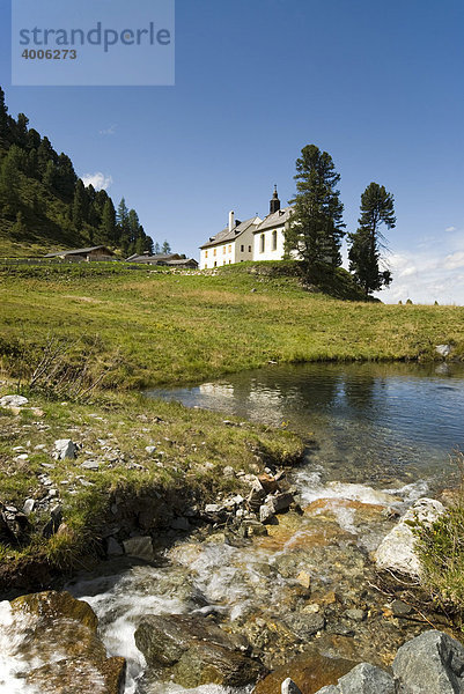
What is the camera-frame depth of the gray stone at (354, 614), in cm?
598.4
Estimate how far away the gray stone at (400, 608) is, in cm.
607.8
